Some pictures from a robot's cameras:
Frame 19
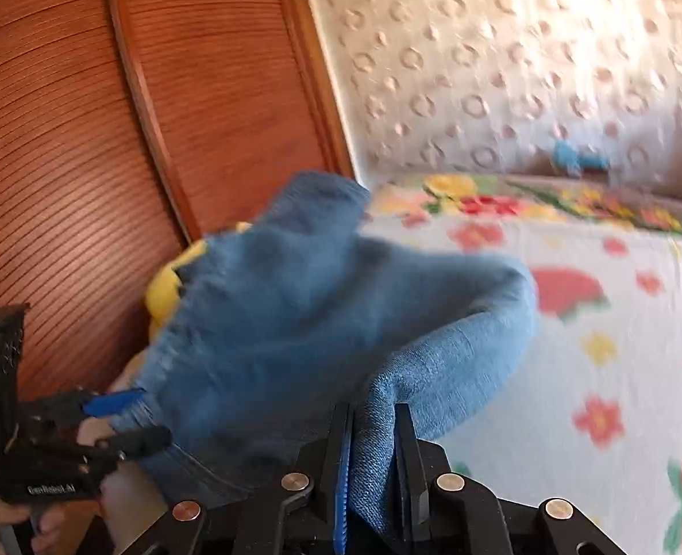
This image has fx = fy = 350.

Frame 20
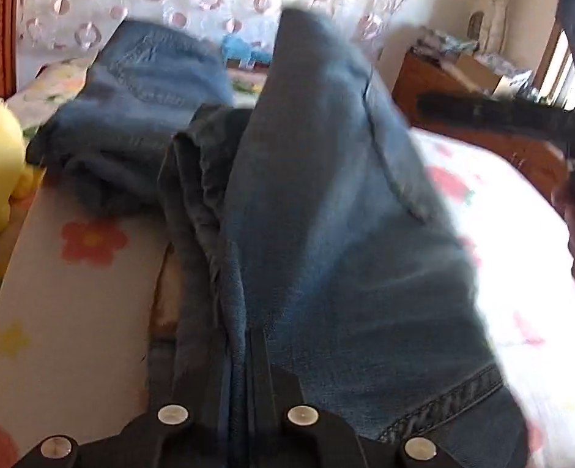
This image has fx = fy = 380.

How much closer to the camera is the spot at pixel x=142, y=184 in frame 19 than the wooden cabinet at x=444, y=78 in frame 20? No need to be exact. 3 feet
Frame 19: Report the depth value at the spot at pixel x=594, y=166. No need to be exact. 5 feet
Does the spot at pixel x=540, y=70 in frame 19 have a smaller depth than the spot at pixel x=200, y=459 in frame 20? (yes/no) no
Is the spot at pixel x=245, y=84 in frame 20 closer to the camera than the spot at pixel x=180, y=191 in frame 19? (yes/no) no
